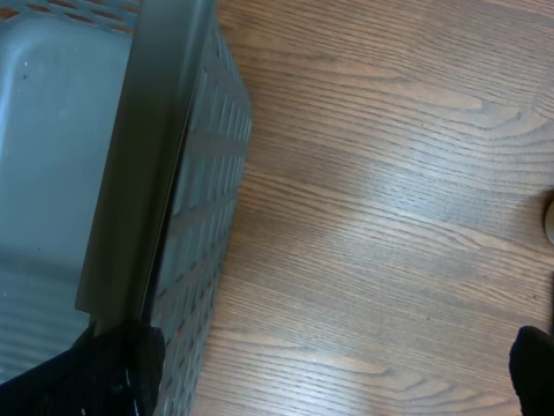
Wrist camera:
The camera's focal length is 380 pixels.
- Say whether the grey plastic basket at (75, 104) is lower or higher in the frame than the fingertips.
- higher
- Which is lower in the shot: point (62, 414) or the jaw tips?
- point (62, 414)
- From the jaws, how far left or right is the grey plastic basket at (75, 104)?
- 24.3 centimeters left
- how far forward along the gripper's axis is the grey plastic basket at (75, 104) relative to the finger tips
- around 28.6 centimeters
